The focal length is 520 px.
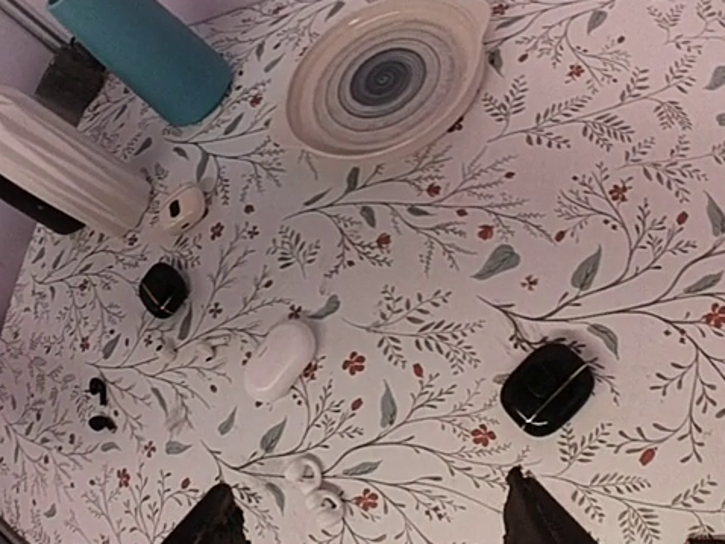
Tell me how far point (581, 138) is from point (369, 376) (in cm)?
22.6

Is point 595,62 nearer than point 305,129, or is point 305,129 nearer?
point 595,62

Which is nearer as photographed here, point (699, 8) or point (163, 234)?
point (699, 8)

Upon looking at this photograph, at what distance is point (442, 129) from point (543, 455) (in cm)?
23.9

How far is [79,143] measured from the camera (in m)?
0.449

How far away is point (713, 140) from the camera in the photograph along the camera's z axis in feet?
0.963

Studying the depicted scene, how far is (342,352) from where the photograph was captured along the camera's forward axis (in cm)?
36.7

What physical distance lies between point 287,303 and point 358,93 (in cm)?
19.4

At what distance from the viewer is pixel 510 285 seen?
0.330m

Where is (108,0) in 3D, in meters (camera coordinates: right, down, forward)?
(-0.237, -0.248, 0.393)

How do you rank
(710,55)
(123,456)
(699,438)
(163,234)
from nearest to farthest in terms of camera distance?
(699,438)
(710,55)
(123,456)
(163,234)

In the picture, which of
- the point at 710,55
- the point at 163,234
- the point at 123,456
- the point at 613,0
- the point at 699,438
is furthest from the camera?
the point at 163,234

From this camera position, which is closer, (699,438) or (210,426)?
(699,438)

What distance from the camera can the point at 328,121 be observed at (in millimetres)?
440

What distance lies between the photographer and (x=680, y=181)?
298mm

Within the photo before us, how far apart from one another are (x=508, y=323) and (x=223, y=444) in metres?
0.235

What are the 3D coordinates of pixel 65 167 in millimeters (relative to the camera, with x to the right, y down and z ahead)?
(-288, -98, 438)

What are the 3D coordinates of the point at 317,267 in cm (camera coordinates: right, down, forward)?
(-3.5, -0.4, 40.2)

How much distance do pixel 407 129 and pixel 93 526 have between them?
0.467 m

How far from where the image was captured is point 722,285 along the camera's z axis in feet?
0.869

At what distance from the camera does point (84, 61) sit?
0.686 m

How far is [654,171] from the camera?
30.8 cm

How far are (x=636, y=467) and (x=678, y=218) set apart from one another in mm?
158
